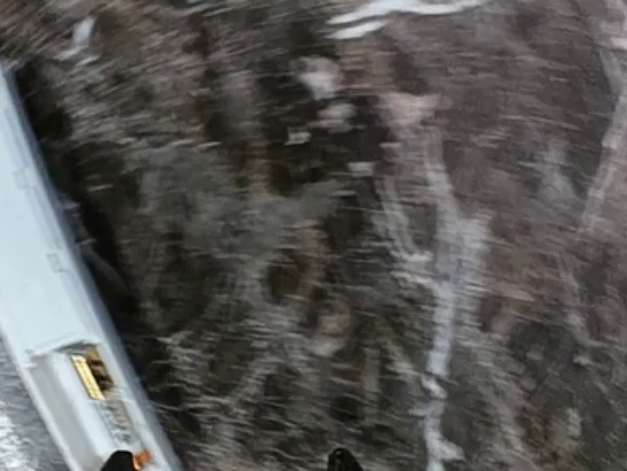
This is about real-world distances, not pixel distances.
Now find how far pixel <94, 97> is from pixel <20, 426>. approx. 114 millimeters
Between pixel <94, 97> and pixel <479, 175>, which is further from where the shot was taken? pixel <479, 175>
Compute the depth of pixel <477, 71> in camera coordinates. approx. 191 millimeters
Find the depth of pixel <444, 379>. approx. 201 millimeters
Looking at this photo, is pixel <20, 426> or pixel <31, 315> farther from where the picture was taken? pixel <20, 426>
